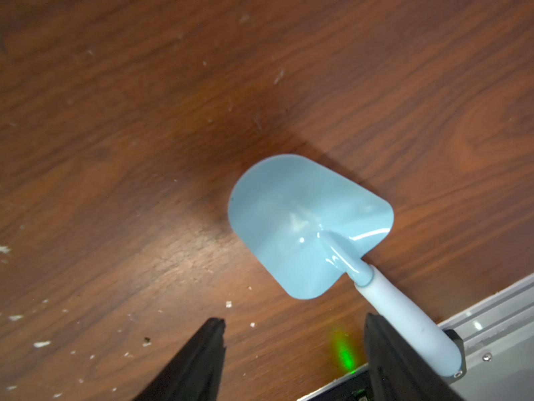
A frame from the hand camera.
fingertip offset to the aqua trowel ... Right: 0.010 m; up: 0.025 m; forward: 0.042 m.
